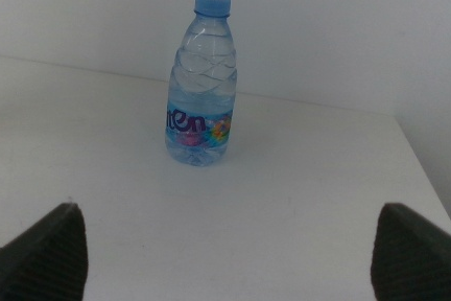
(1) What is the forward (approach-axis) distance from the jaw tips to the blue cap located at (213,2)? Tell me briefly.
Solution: I'd say 307 millimetres.
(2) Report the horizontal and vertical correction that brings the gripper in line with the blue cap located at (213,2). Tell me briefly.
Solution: 1 millimetre to the left and 20 millimetres up.
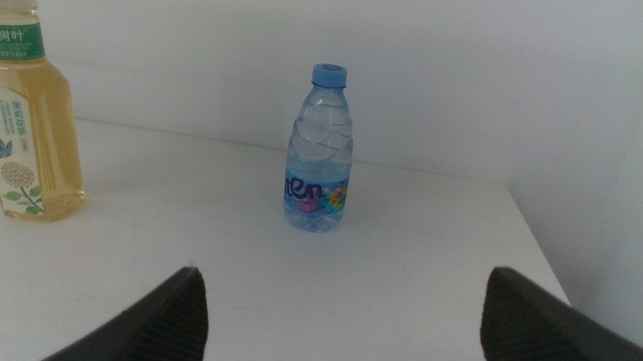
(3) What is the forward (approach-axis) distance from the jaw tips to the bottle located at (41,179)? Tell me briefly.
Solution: I'd say 281 millimetres.
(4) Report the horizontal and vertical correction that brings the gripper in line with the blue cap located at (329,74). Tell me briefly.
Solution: 1 millimetre to the left and 20 millimetres up.
